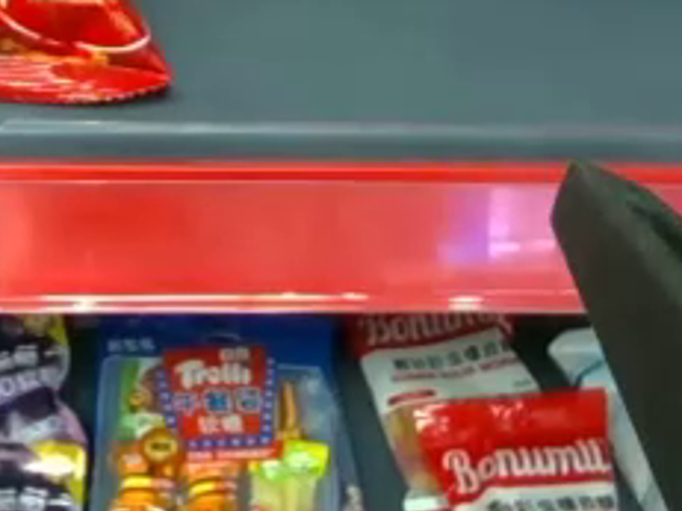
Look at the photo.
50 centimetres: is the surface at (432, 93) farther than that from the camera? No
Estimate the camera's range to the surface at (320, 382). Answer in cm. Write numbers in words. Sixty centimetres
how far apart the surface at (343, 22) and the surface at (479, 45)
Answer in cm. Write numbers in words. Four centimetres
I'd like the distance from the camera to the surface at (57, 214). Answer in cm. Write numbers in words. Twenty-four centimetres
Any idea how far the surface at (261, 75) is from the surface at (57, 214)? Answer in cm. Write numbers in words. Seven centimetres
